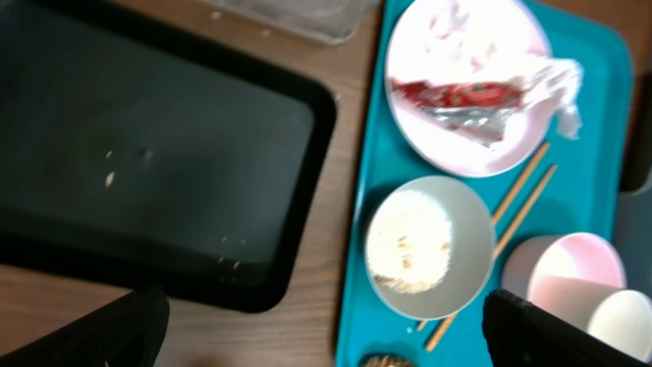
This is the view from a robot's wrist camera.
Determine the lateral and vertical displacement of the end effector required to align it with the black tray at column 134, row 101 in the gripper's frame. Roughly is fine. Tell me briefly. You'd go 15 centimetres to the left and 2 centimetres up.
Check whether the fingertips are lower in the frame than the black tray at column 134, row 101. Yes.
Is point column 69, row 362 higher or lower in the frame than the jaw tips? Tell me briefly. In the frame, point column 69, row 362 appears lower than the jaw tips.
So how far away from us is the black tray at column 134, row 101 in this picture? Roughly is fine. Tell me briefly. Approximately 26 centimetres.
